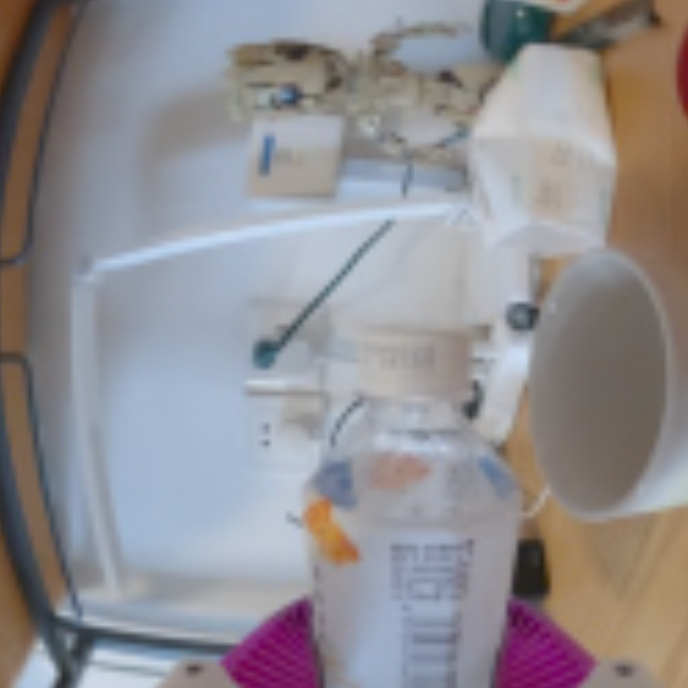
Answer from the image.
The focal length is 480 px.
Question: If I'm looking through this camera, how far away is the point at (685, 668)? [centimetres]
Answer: Its depth is about 14.7 cm.

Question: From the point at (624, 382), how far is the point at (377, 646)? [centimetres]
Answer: Roughly 13.4 cm.

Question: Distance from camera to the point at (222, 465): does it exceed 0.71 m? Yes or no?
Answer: No.

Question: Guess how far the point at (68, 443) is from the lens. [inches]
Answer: Around 19.3 in.

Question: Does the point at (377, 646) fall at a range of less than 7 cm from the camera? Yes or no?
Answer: No.

